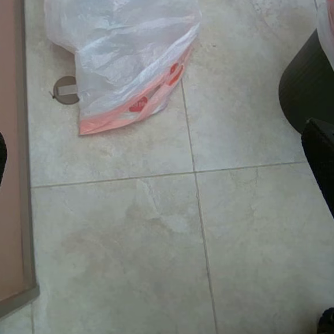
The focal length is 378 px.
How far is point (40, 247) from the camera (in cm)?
63.6
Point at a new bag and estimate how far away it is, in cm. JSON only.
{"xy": [123, 26], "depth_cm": 63.2}
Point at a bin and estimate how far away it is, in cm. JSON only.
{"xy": [310, 93], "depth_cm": 60.6}
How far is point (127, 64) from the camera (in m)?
0.658
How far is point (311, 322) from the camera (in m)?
0.623
